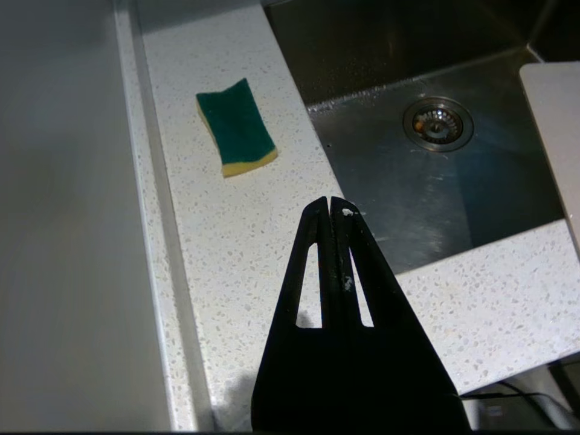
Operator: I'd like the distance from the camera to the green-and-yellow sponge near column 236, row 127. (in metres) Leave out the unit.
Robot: 0.384
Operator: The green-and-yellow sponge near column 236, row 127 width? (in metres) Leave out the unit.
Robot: 0.051
